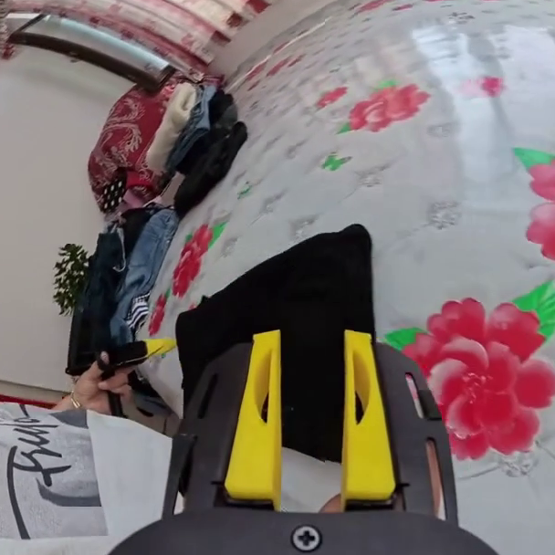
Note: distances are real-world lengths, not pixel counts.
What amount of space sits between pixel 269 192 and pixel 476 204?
354 mm

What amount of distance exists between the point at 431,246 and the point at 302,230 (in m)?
0.184

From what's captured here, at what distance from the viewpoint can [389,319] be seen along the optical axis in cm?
22.5

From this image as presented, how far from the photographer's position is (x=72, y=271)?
130.4cm

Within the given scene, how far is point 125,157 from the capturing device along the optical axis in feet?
4.625

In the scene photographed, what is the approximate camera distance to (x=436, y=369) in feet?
0.574

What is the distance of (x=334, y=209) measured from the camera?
0.339 metres

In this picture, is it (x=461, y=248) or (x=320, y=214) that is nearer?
(x=461, y=248)

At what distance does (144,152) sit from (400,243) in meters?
1.748

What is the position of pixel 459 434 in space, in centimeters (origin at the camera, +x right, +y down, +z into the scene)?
(14.0, 11.2, 13.8)

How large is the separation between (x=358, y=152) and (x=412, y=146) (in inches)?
3.33

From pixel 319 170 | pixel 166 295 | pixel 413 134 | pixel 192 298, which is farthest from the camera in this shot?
pixel 166 295

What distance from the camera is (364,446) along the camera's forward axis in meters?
0.057

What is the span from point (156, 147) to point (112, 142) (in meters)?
0.765

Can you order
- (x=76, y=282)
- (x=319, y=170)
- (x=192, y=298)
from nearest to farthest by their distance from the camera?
(x=319, y=170)
(x=192, y=298)
(x=76, y=282)

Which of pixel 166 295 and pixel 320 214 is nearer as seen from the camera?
pixel 320 214

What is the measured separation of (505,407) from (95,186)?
236.4cm

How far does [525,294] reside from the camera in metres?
0.146

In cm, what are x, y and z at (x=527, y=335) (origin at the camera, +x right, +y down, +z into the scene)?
(19.0, 3.1, 13.4)

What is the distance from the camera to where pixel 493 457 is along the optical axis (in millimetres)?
111

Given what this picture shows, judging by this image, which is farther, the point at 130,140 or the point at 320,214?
the point at 130,140

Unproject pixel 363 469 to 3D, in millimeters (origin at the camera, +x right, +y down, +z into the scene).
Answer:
(22, 49, 51)

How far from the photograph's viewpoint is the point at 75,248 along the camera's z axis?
4.057 ft
